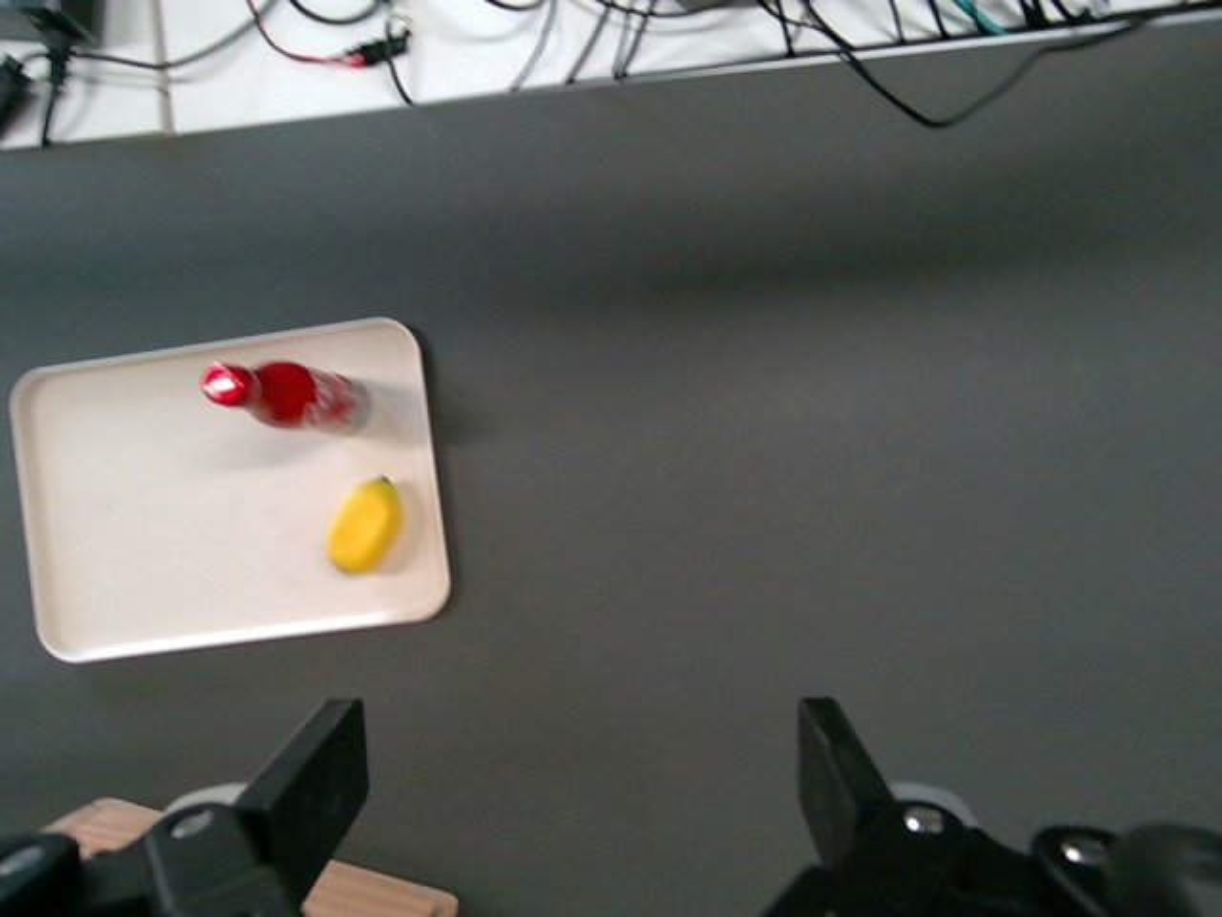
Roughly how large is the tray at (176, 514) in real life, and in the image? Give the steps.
Actual size ≈ 37.5 cm
Edge pixels: (24, 516), (433, 465)
Size in pixels = √((433 - 24)² + (516 - 465)²) = 412 px
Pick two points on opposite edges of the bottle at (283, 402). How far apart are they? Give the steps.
Actual size ≈ 4.7 cm
Edge pixels: (282, 427), (287, 362)
Size in pixels = √((287 - 282)² + (427 - 362)²) = 65 px
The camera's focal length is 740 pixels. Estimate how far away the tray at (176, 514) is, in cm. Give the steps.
Distance from the camera = focal length × actual size / size in pixels = 740 × 37.5 / 412 = 67.4 cm
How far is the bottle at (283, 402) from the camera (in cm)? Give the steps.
Distance from the camera = focal length × actual size / size in pixels = 740 × 4.7 / 65 = 53.5 cm
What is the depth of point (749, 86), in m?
0.648
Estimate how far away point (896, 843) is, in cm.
9.0
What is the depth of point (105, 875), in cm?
9.4
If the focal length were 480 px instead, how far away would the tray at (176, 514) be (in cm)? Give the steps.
Distance from the camera = focal length × actual size / size in pixels = 480 × 37.5 / 412 = 43.7 cm
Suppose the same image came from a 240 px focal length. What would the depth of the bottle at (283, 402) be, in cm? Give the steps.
Distance from the camera = focal length × actual size / size in pixels = 240 × 4.7 / 65 = 17.4 cm
